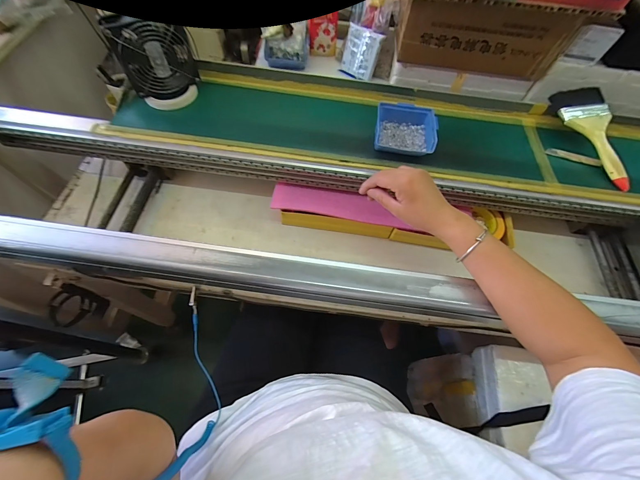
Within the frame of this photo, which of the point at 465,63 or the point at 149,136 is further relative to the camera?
the point at 465,63

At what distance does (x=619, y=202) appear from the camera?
0.518 metres

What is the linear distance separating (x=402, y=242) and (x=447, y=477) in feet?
1.224

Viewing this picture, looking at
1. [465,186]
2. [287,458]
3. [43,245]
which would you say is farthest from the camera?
[465,186]

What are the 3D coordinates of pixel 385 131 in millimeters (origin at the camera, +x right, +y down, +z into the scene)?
(127, -209, 542)

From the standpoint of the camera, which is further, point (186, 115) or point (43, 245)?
point (186, 115)

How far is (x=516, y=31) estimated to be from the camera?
1.826 feet

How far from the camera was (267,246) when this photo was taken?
547 millimetres

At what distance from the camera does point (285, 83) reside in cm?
59.2

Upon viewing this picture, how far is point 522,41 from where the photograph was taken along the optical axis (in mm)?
573

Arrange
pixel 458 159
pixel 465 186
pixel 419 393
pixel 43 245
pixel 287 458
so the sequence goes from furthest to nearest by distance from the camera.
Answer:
pixel 419 393
pixel 458 159
pixel 465 186
pixel 43 245
pixel 287 458

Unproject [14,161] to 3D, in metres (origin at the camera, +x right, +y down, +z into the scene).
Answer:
(-0.716, -0.183, 0.660)

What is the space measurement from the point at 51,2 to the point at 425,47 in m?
0.906

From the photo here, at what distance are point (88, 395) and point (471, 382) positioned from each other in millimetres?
987

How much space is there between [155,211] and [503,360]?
761mm

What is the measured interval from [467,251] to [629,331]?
0.307m

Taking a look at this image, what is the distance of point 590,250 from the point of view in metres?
0.573

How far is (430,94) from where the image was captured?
0.615 meters

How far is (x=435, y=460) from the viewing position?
10.58 inches

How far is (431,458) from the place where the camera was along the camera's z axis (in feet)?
0.885

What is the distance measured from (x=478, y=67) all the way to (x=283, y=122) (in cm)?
45.2

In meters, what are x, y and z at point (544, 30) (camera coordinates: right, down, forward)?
(0.443, -0.414, 0.557)

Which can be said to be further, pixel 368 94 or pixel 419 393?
pixel 419 393
